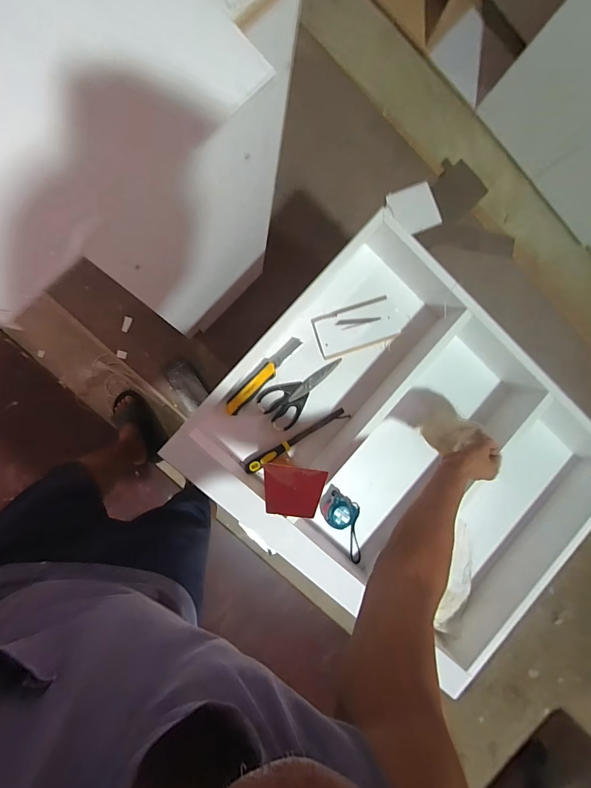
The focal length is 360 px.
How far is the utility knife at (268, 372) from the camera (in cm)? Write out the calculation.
Opposite edges: (298, 338), (226, 412)
True size across the line of sight ≈ 22.5 cm
Size in the image = √((298 - 226)² + (412 - 338)²) = 103 px
Distance from the camera = focal length × true size / size in the image = 360 × 22.5 / 103 = 78.6 cm
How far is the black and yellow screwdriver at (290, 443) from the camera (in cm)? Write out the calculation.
Opposite edges: (244, 469), (345, 413)
True size across the line of sight ≈ 25.5 cm
Size in the image = √((345 - 244)² + (469 - 413)²) = 115 px
Distance from the camera = focal length × true size / size in the image = 360 × 25.5 / 115 = 79.8 cm
